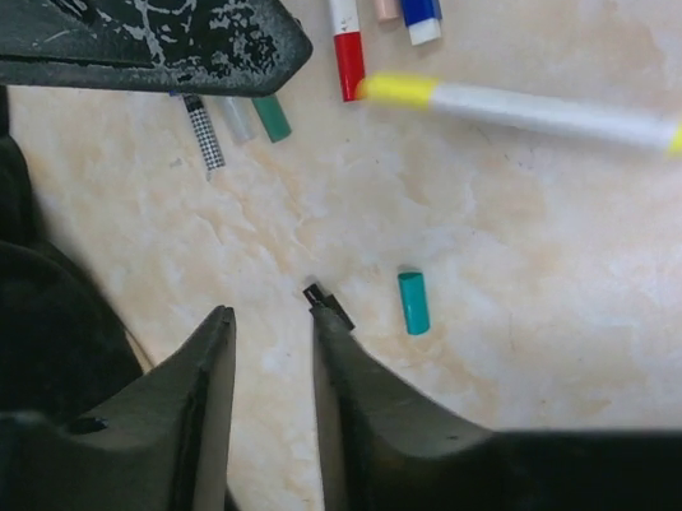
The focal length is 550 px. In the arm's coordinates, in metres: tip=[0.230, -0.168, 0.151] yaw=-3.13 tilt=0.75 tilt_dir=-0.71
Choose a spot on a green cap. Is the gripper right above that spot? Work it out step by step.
Green cap: pixel (270, 112)
Where the gripper would land: (447, 197)
Error right in the image ≈ -0.094 m
Error up in the image ≈ 0.031 m
Image right, in the arm's axes = (cos(yaw), sin(yaw)) = (cos(-3.13), sin(-3.13)) = (-1.000, -0.012)
Image up, in the arm's axes = (-sin(yaw), cos(yaw)) = (0.012, -1.000)
Move = error right × image right + error up × image up = -0.094 × (-1.000, -0.012) + 0.031 × (0.012, -1.000) = (0.094, -0.030) m
Goal = tip + move = (0.230, -0.168) + (0.094, -0.030) = (0.324, -0.198) m
Length of the move = √(0.094² + (-0.030)²) = 0.099 m
Lined up (within 0.02 m)? 0.099 ≥ 0.02, so no
